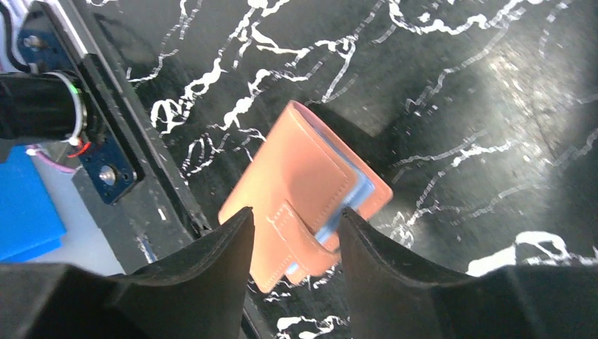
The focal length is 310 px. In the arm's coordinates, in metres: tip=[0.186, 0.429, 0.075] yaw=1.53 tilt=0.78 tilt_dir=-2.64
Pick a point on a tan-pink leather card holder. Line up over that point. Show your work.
Tan-pink leather card holder: pixel (297, 180)
Spot straight below the gripper: (311, 200)
Offset right in the picture ≈ -0.010 m
Offset up in the picture ≈ 0.010 m
Picture right, in the arm's axes = (cos(yaw), sin(yaw)) = (cos(1.53), sin(1.53)) = (0.041, 0.999)
Picture up, in the arm's axes = (-sin(yaw), cos(yaw)) = (-0.999, 0.041)
Move = offset right · picture right + offset up · picture up = -0.010 · (0.041, 0.999) + 0.010 · (-0.999, 0.041) = (-0.010, -0.010) m
New position = tip + move = (0.186, 0.429) + (-0.010, -0.010) = (0.176, 0.419) m
Distance to move = √((-0.010)² + (-0.010)²) = 0.014 m
Lined up before moving (within 0.02 m)? 0.014 < 0.02, so yes
